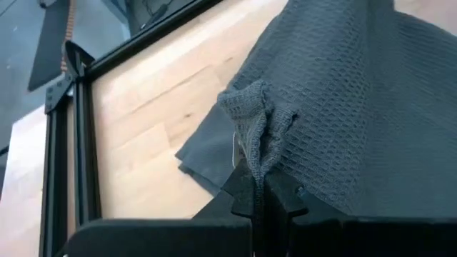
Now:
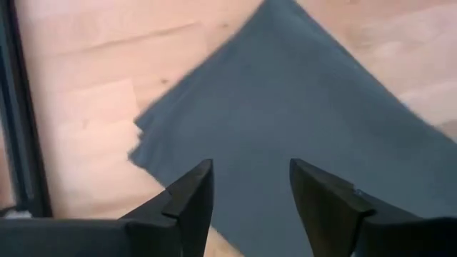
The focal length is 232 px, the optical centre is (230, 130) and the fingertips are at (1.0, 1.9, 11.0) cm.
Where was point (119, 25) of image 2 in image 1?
[153, 88]
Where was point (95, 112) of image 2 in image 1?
[138, 155]
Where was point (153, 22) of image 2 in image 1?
[175, 77]
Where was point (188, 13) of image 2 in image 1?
[200, 61]
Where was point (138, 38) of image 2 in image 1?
[166, 92]
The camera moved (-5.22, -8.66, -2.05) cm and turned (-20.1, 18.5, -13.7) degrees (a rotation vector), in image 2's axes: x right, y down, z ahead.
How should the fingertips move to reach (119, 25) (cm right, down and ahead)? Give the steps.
Same point in image 1: (153, 88)
Lens distortion: small
Corrected for the turn = (153, 88) rotated by (20.1, -18.5, 13.7) degrees = (62, -62)
Shift in y = -62 − 25 = -87 px
Pixels from centre = -62 − 130 = -192 px
Depth = (focal length × move down − pixels from centre × move ahead) ÷ shift = (232 × (-8.66) − (-192) × (-2.05)) ÷ (-87) = (-2009.12 − 393.6) ÷ (-87) = -2402.72 ÷ (-87) = 27.6 cm
Right of the camera ≈ -13.4 cm
Down from the camera ≈ -12.7 cm
Offset = (right, down, depth) − fingertips = (-13.4, -12.7, 27.6) − (1.0, 1.9, 11.0) = (-14.4, -14.6, 16.6) cm
Between the fingers? no
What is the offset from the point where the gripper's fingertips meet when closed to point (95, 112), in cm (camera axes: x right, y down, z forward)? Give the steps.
Same point in image 1: (138, 155)
Lens distortion: small
Corrected for the turn = (138, 155) rotated by (20.1, -18.5, 13.7) degrees = (34, 29)
Shift in y = 29 − 112 = -83 px
Pixels from centre = 29 − 130 = -101 px
Depth = (focal length × move down − pixels from centre × move ahead) ÷ shift = (232 × (-8.66) − (-101) × (-2.05)) ÷ (-83) = (-2009.12 − 207.05) ÷ (-83) = -2216.17 ÷ (-83) = 26.7 cm
Right of the camera ≈ -15.7 cm
Down from the camera ≈ -2.2 cm
Offset = (right, down, depth) − fingertips = (-15.7, -2.2, 26.7) − (1.0, 1.9, 11.0) = (-16.7, -4.1, 15.7) cm
Between the fingers? no
